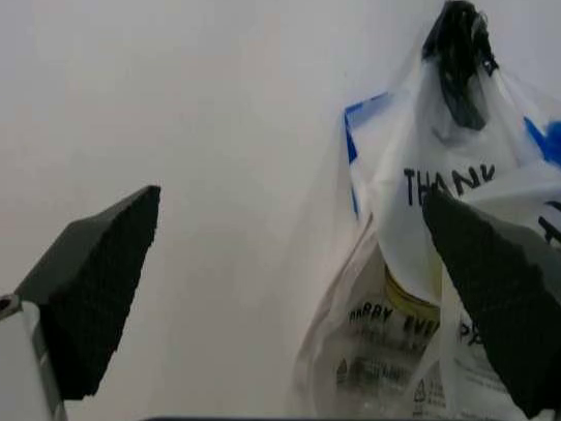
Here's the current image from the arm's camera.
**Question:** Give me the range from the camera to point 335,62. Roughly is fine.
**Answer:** 43 centimetres

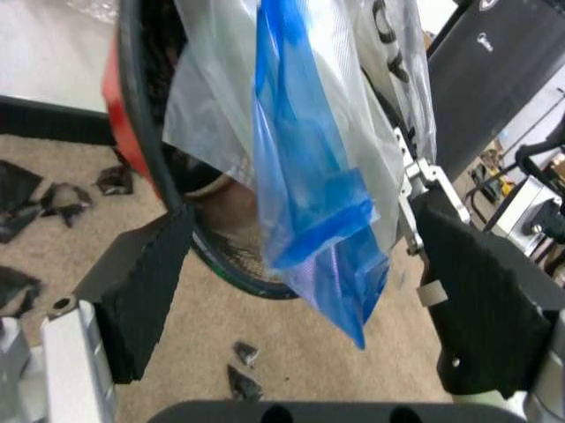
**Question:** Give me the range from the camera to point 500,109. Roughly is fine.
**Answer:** 66 centimetres

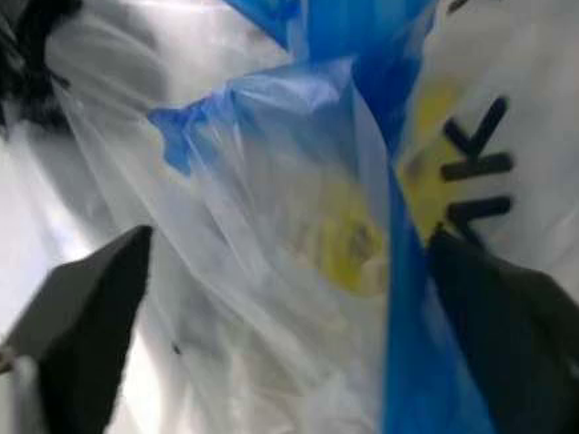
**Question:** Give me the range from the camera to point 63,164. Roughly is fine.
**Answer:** 23 centimetres

